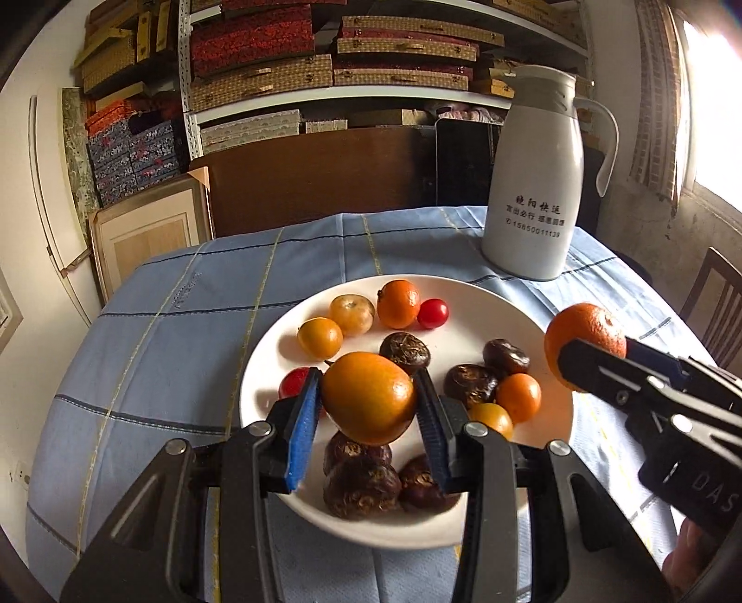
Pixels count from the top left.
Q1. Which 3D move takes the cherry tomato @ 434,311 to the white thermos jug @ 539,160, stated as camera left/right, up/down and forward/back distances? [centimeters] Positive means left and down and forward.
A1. -14.9, -18.4, 0.7

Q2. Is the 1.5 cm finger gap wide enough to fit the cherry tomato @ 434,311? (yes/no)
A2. no

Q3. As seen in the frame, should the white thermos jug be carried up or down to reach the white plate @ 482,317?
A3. down

